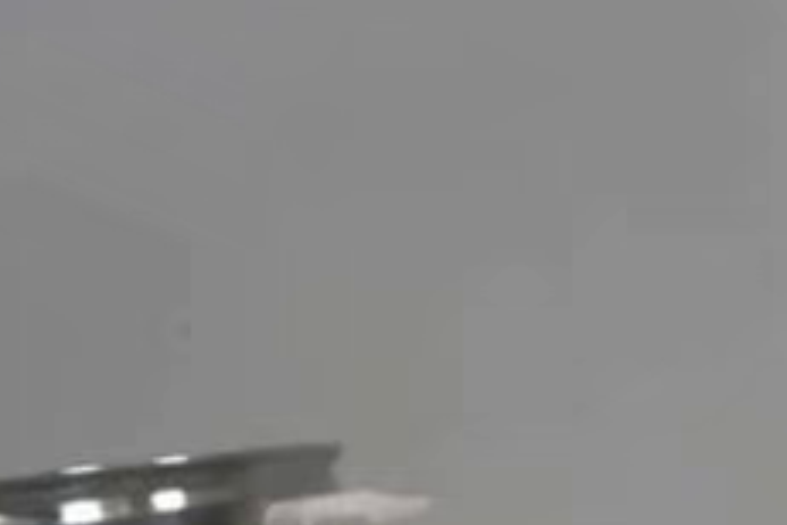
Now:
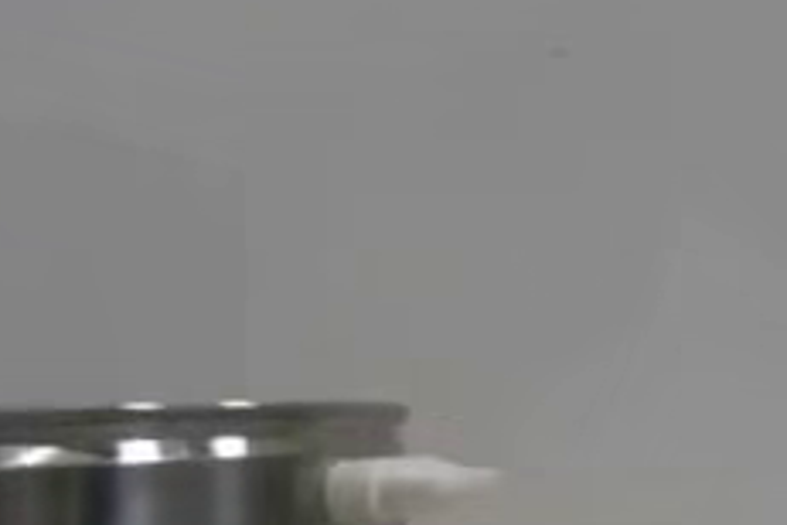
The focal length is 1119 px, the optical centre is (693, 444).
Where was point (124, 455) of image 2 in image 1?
[67, 516]
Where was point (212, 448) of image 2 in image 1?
[152, 502]
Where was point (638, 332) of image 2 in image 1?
[567, 350]
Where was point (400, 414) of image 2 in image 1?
[333, 453]
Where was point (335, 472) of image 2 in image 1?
[271, 514]
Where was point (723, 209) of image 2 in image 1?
[639, 225]
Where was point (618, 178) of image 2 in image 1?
[535, 203]
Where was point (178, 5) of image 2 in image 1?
[91, 64]
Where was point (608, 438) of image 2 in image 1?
[545, 454]
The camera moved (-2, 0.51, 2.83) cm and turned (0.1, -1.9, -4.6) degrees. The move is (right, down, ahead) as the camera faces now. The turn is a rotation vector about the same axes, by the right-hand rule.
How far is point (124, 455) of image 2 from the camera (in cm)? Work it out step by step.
Same point in image 1: (67, 516)
Lens distortion: small
Without the rotation = (67, 516) rotated by (-0.1, 1.9, 4.6) degrees = (111, 469)
Shift in y = 469 - 455 = 14 px
Pixels from centre = 469 - 444 = 25 px
Depth = (focal length * move down - pixels from centre * move ahead) / shift = (1119 * 0.51 - 25 * 2.83) / 14 = (570.69 - 70.75) / 14 = 499.94 / 14 = 35.7 cm
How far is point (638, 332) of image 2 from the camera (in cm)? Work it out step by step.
Same point in image 1: (567, 350)
Lens distortion: small
Without the rotation = (567, 350) rotated by (-0.1, 1.9, 4.6) degrees = (612, 344)
Shift in x = 612 - 638 = -26 px
Pixels from centre = 612 - 693 = -81 px
Depth = (focal length * move right - pixels from centre * move ahead) / shift = (1119 * (-2) - (-81) * 2.83) / (-26) = (-2238 - (-229.23)) / (-26) = -2008.77 / (-26) = 77.3 cm
